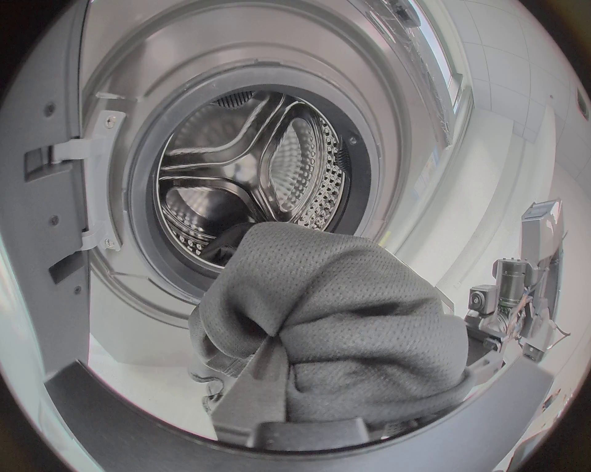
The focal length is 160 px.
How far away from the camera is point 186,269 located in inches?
7.91

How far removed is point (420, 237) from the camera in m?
1.810

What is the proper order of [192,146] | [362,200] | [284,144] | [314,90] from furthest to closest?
[284,144]
[192,146]
[362,200]
[314,90]

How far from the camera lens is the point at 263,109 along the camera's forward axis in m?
0.334

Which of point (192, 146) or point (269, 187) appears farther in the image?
point (269, 187)

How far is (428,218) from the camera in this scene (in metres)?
1.715

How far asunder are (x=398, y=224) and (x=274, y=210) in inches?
14.23

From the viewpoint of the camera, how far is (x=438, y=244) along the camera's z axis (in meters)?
1.632

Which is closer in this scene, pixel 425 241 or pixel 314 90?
pixel 314 90

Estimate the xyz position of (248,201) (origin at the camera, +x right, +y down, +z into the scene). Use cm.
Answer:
(-13.4, -9.8, 44.5)

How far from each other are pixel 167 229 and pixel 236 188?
247 millimetres

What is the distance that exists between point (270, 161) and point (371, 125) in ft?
0.982

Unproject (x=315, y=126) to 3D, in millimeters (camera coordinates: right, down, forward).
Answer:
(60, -324, 415)

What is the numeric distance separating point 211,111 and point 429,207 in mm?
2410

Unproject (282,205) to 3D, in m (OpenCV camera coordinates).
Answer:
(-0.042, -0.101, 0.534)

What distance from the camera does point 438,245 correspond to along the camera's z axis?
5.364ft

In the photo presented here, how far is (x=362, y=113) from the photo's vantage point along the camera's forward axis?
0.141 metres

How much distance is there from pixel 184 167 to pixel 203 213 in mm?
146

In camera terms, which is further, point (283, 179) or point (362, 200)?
point (283, 179)

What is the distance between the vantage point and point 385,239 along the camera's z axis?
325 millimetres

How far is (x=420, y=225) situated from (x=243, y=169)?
2313mm

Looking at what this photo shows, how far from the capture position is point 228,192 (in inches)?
16.27

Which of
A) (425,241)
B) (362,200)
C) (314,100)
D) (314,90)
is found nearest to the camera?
(314,90)
